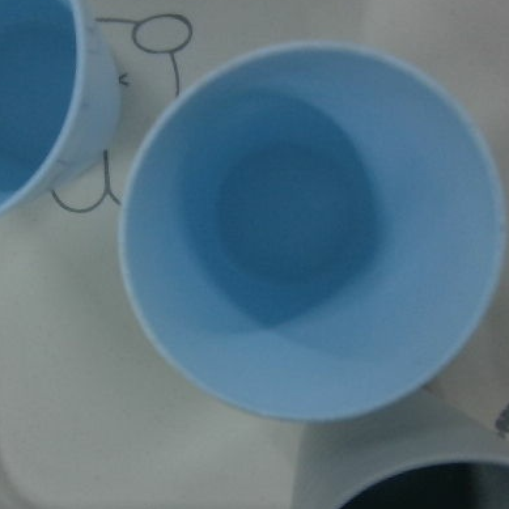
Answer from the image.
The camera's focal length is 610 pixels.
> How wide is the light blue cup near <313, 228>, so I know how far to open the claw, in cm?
~7.5 cm
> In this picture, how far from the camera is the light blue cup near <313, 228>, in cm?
~20.0 cm
